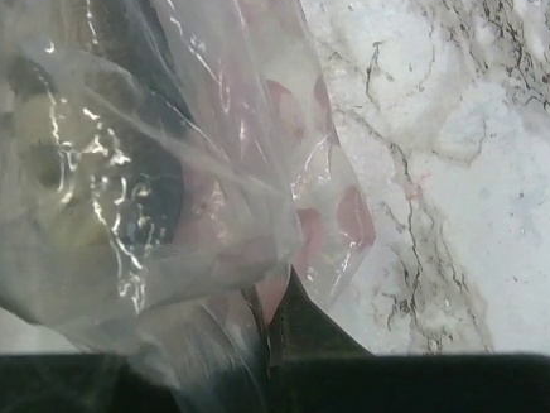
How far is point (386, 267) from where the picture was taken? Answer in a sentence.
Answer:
As far as I can tell, point (386, 267) is 0.216 metres from the camera.
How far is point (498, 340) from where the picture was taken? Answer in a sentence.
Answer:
As far as I can tell, point (498, 340) is 0.207 metres from the camera.
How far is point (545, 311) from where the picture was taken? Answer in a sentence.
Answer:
As far as I can tell, point (545, 311) is 0.208 metres from the camera.
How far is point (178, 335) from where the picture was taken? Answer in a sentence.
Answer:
As far as I can tell, point (178, 335) is 0.090 metres from the camera.
